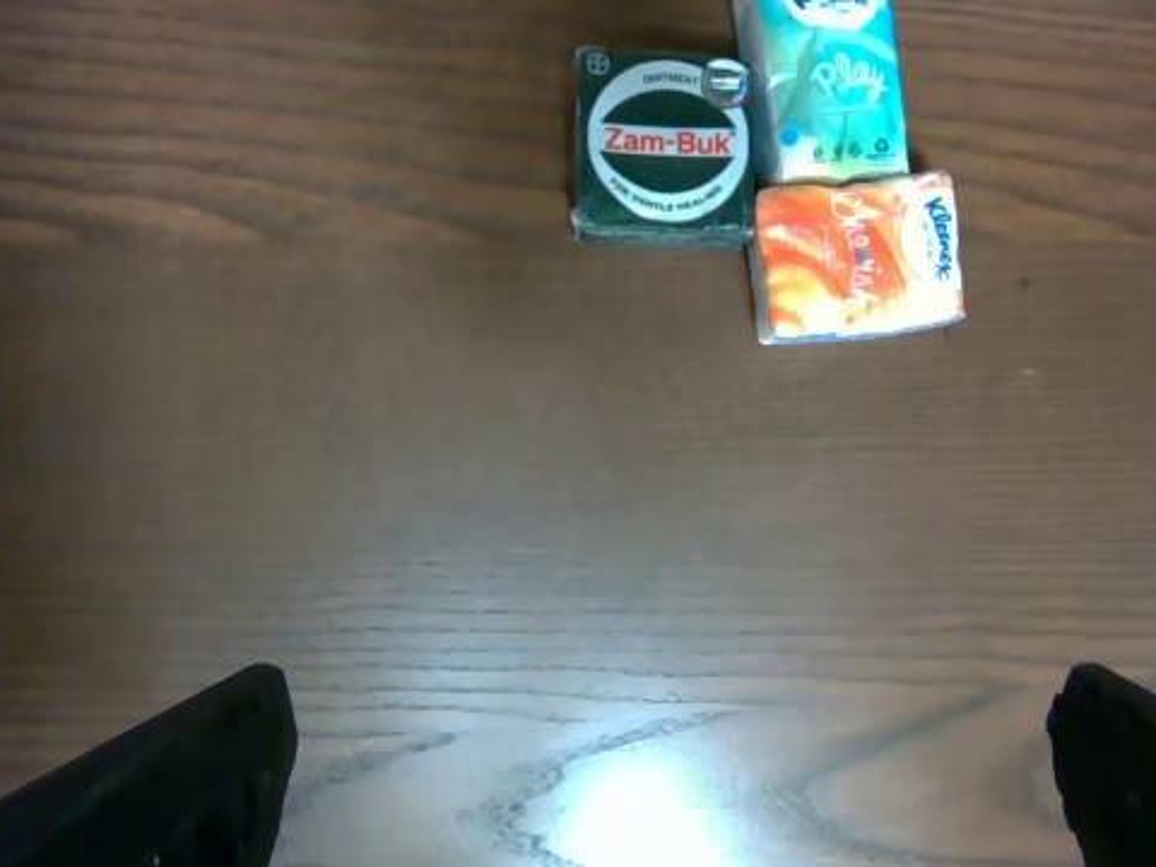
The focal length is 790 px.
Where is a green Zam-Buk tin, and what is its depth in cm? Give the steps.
Position in the image: (665, 160)
Endpoints: (663, 243), (666, 56)
Size in the image = sqrt((666 - 663)^2 + (243 - 56)^2) = 187 px
Physical size ≈ 6.5 cm
Depth = focal length * physical size / size in the image = 790 * 6.5 / 187 = 27.5 cm
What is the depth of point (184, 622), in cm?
27.7
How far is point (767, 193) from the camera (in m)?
0.272
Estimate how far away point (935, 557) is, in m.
0.312
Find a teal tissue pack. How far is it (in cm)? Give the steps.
Position in the image: (815, 44)
Endpoints: (754, 95), (900, 78)
Size in the image = sqrt((900 - 754)^2 + (95 - 78)^2) = 147 px
Physical size ≈ 5.1 cm
Depth = focal length * physical size / size in the image = 790 * 5.1 / 147 = 27.4 cm
